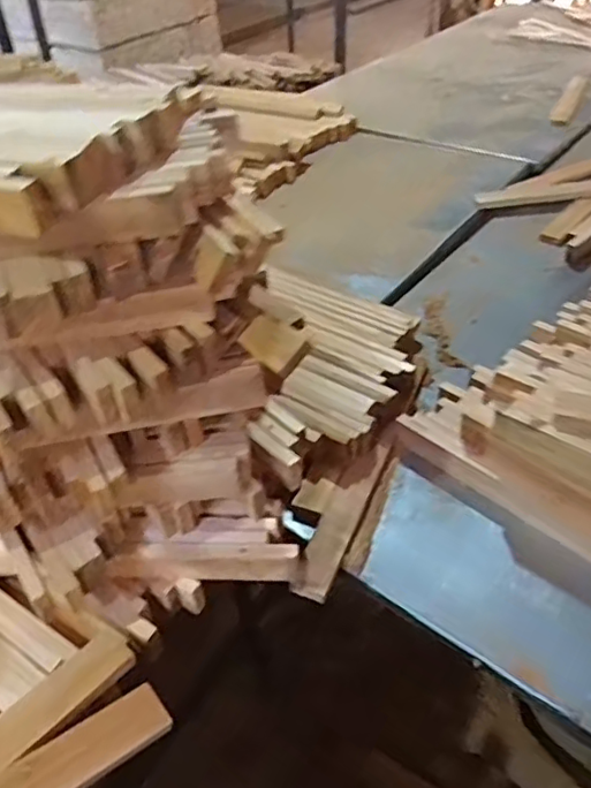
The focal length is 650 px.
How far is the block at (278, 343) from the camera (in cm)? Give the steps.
Edge pixels: (249, 323), (298, 363)
True span ≈ 7.0 cm
Span in pixels = √((298 − 249)² + (363 − 323)²) = 63 px
Distance from the camera = focal length × true span ÷ span in pixels = 650 × 7.0 ÷ 63 = 72.2 cm
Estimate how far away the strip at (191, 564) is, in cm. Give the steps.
Edge pixels: (110, 559), (298, 563)
True span ≈ 22.6 cm
Span in pixels = √((298 − 110)² + (563 − 559)²) = 188 px
Distance from the camera = focal length × true span ÷ span in pixels = 650 × 22.6 ÷ 188 = 78.1 cm
